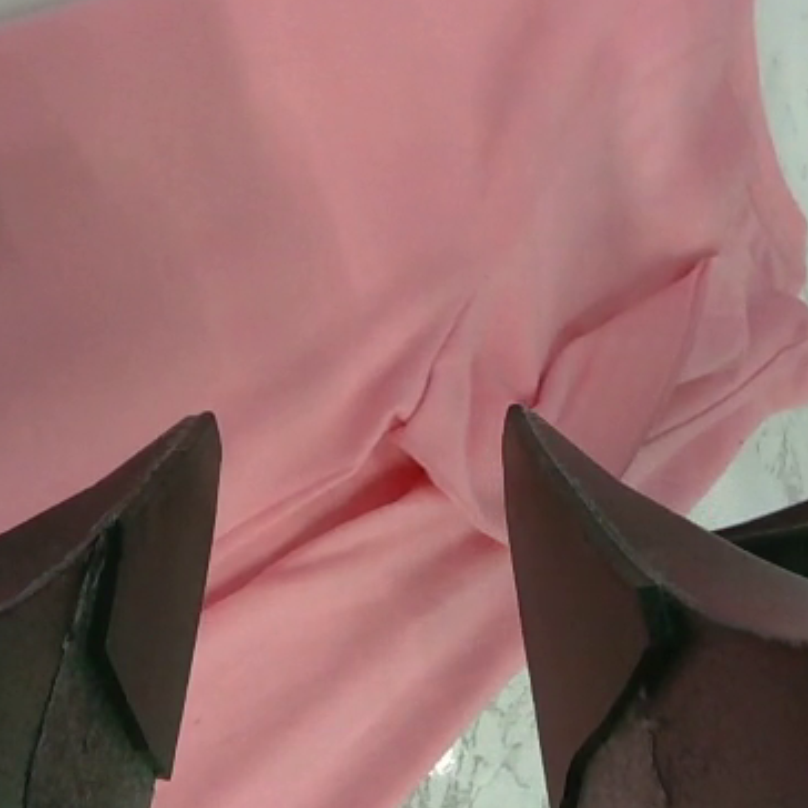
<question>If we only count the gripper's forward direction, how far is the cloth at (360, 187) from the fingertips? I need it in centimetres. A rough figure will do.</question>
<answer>That'd be 8 centimetres.</answer>
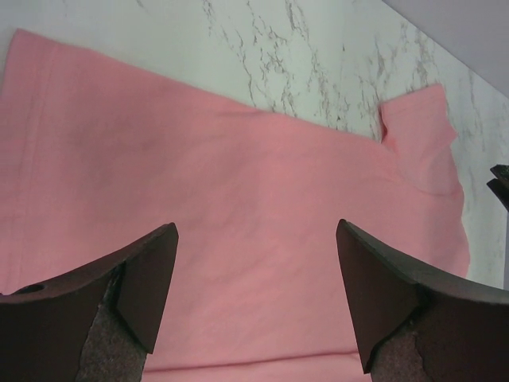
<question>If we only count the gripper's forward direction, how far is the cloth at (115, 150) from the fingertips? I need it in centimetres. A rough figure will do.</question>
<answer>That'd be 9 centimetres.</answer>
